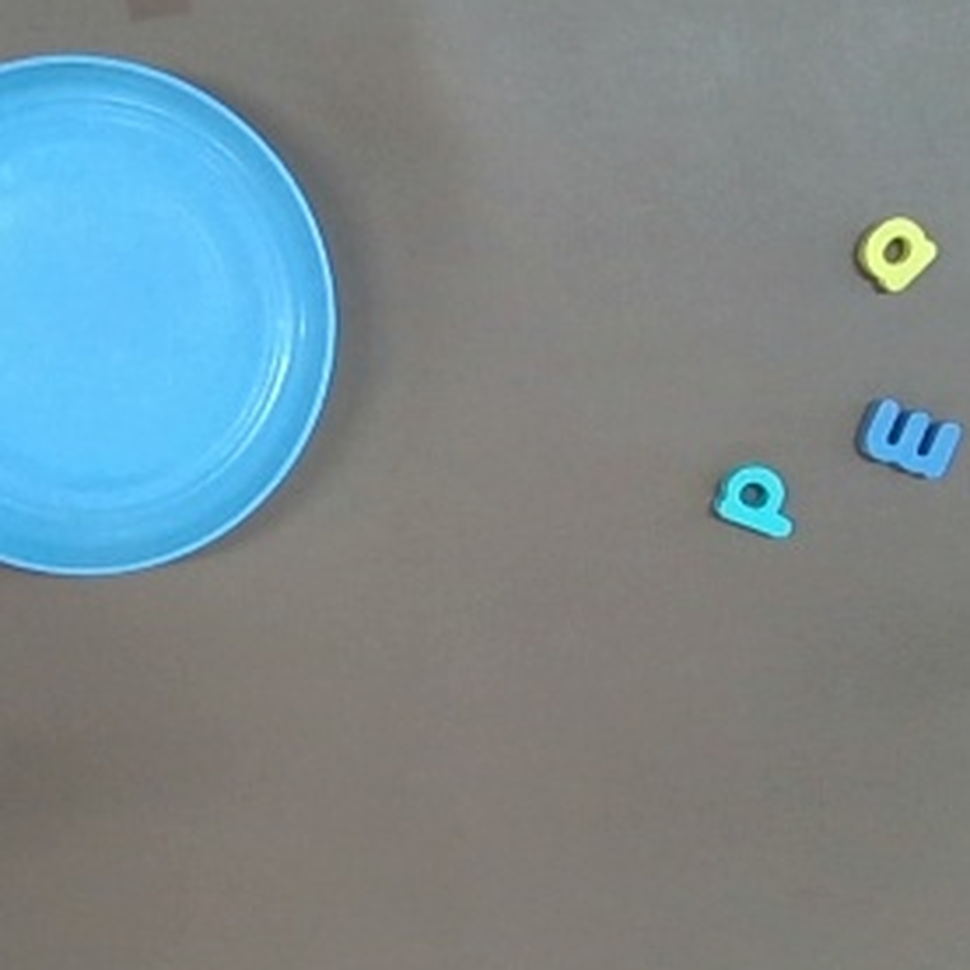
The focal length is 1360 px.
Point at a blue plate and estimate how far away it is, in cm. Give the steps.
Position in the image: (82, 316)
Endpoints: (78, 57), (78, 576)
Span in the image = 576 − 57 = 519 px
Physical span ≈ 19.8 cm
Distance from the camera = focal length × physical span ÷ span in the image = 1360 × 19.8 ÷ 519 = 51.9 cm
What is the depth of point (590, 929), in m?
0.593
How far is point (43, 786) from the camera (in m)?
0.580
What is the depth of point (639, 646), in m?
0.570
